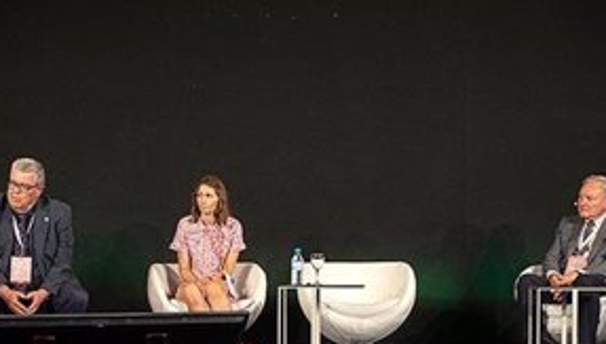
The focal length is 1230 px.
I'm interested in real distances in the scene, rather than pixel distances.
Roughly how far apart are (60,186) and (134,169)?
18.8 inches

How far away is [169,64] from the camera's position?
7.76 metres

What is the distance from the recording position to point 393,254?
780 centimetres

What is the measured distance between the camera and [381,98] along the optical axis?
7828mm

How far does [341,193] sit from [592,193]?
5.62 ft

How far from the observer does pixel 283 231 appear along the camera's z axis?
305 inches

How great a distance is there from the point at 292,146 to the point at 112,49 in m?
1.28

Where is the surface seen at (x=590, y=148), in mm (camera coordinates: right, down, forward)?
(1778, -137, 7882)

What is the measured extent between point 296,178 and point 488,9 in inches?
62.6

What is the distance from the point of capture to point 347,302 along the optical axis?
707 cm

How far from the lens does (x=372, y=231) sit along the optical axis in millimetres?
7787

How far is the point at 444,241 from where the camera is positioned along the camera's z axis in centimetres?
782

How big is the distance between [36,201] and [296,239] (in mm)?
2147

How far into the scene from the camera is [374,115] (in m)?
7.82

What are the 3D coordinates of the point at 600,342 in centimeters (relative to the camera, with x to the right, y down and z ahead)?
(161, 93, 678)

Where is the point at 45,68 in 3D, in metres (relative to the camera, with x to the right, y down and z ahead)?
(-1.62, -0.65, 7.71)

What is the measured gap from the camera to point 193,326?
3742 millimetres

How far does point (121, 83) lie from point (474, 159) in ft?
7.42
